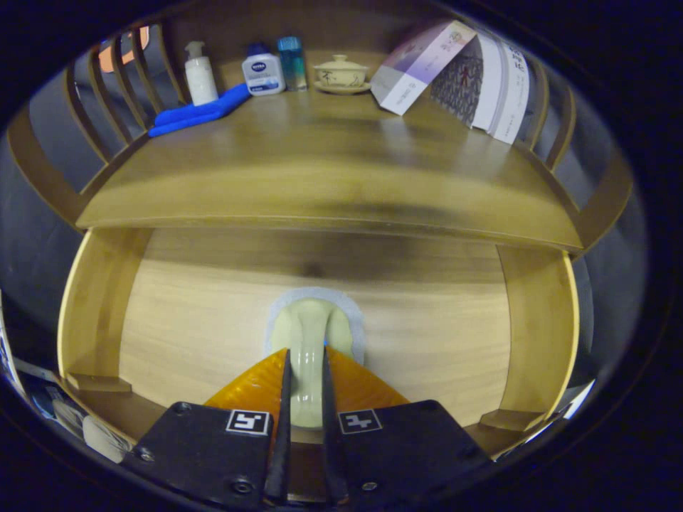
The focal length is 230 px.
the brown wooden countertop at pixel (318, 163) depth estimate: 15.7 cm.
the open light-wood drawer at pixel (203, 327) depth estimate: 20.1 cm.
the spot at pixel (309, 350) depth estimate: 12.5 cm.
the spot at pixel (246, 365) depth estimate: 18.5 cm.
